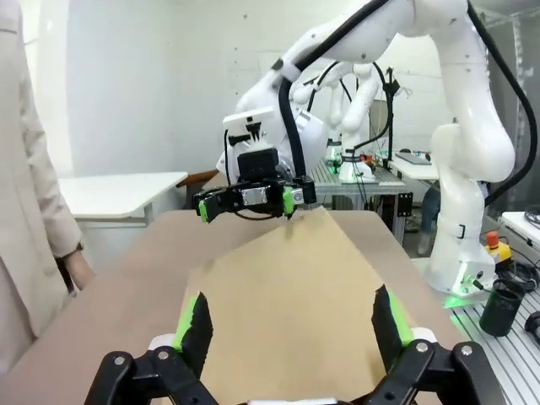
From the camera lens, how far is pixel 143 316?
39.8cm

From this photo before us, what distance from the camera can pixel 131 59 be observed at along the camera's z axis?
2076mm

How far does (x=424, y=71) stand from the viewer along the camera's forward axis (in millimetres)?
2881

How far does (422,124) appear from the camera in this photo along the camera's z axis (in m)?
3.075

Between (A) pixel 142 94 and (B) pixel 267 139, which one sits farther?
(A) pixel 142 94

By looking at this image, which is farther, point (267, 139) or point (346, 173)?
point (346, 173)

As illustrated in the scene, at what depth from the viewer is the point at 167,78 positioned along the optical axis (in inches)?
111.55

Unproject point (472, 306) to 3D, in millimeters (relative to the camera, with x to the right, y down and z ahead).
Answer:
(471, 233, 579)

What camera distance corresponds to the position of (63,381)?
259 mm

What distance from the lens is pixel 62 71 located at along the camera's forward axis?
128.9cm

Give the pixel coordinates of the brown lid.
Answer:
(288,304)

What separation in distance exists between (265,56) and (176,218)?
8.680 feet

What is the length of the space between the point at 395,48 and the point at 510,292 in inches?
122.77

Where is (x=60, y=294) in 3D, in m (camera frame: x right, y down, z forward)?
(-0.380, 0.159, 0.445)

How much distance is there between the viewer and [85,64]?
4.979 feet

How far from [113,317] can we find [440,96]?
12.000ft

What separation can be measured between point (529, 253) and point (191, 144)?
121.91 inches

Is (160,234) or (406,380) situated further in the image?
(160,234)
